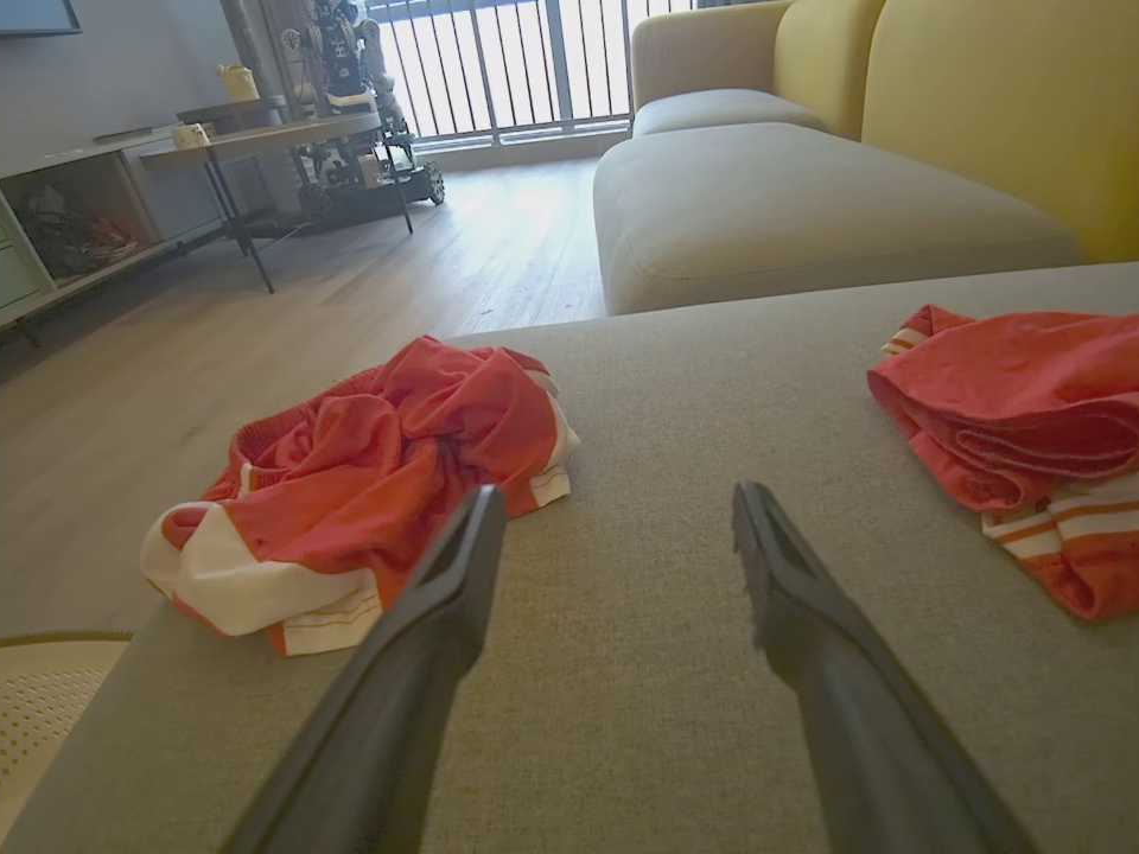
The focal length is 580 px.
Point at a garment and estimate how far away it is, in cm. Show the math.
Pixel: (285, 555)
Opposite edges: (188, 615), (541, 364)
Size in pixels = sqrt((541 - 188)**2 + (615 - 364)**2) = 433 px
Real size ~ 19.3 cm
Depth = focal length * real size / size in pixels = 580 * 19.3 / 433 = 25.9 cm
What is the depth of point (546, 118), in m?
3.697
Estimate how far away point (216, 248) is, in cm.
261.1
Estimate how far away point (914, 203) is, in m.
0.738
